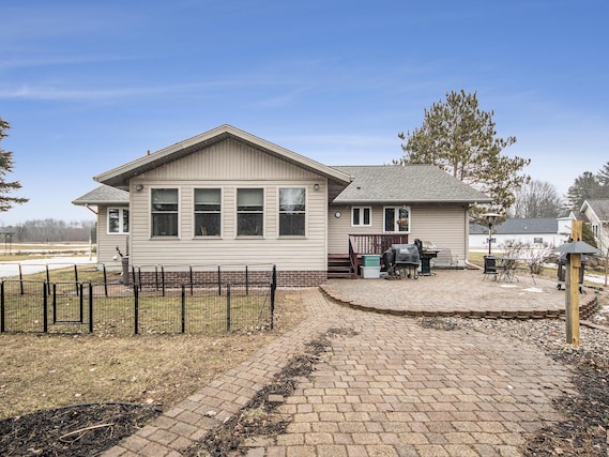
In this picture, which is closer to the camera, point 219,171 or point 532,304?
point 532,304

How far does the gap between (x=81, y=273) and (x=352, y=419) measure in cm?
1464

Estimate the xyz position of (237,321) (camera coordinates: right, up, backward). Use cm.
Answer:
(-125, -170, -585)

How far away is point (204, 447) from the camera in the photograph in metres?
2.28

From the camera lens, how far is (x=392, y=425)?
8.68ft

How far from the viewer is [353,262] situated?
36.6 ft

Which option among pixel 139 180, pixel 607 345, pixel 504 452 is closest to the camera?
pixel 504 452

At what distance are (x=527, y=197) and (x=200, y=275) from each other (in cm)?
5735

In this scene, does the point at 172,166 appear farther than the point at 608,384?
Yes

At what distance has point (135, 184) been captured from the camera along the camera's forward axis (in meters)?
9.37

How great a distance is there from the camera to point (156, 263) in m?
9.55

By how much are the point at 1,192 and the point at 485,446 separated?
27.8m

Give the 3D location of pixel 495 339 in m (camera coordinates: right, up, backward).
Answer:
(2.95, -1.73, -5.14)

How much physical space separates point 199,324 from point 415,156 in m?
20.9

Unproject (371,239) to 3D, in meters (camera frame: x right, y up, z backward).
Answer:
(2.43, -0.39, -11.85)

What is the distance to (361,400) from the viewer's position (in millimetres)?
3052

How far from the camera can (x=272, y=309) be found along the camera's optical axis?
5.55 metres

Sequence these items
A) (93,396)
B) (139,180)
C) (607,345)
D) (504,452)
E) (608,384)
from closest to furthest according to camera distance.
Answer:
(504,452) < (93,396) < (608,384) < (607,345) < (139,180)

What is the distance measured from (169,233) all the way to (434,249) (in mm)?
9254

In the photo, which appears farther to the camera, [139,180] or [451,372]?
[139,180]

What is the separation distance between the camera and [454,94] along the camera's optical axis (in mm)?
21568

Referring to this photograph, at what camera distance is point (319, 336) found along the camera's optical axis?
5.04m

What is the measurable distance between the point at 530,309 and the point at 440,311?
183 cm
